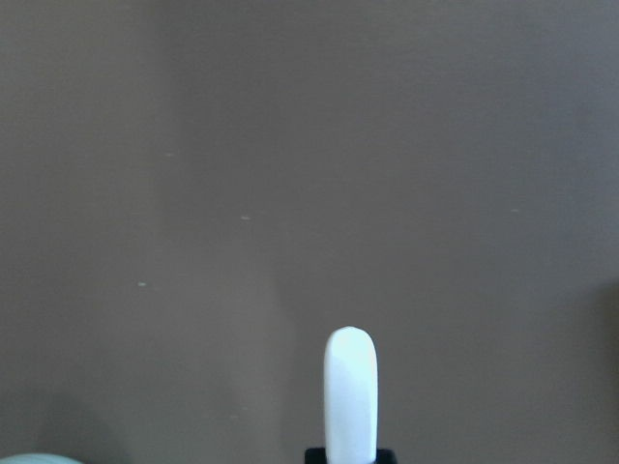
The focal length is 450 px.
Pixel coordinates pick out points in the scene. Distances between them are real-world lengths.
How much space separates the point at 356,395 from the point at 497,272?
0.121 metres

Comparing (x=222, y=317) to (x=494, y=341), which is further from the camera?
(x=222, y=317)

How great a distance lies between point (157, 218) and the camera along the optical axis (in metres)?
0.260

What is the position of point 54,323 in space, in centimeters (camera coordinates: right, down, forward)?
(-16.0, 5.8, 27.9)

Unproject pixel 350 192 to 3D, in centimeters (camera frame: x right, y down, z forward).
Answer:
(2.1, -2.0, 23.7)

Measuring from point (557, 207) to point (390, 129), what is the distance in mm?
90

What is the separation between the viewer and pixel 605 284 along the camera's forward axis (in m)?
0.214

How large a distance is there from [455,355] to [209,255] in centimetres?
14.4

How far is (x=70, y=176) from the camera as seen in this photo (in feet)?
0.886

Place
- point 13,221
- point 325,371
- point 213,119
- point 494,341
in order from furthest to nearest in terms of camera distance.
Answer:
point 13,221
point 213,119
point 494,341
point 325,371

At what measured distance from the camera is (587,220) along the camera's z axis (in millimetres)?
214

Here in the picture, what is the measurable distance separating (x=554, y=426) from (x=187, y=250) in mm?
215

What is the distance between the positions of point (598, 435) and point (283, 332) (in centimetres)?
16.6

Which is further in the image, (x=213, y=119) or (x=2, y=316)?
(x=2, y=316)

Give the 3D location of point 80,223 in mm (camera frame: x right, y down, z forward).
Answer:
(-139, -4, 271)

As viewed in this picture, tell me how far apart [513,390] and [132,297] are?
0.711 ft

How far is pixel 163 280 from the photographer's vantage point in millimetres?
262

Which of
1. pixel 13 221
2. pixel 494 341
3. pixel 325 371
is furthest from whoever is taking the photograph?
pixel 13 221

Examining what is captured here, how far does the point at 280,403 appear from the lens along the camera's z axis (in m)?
0.252

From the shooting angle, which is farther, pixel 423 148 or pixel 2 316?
pixel 2 316

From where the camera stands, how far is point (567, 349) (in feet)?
0.720

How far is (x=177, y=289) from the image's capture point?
260mm

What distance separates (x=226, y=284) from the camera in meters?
0.254
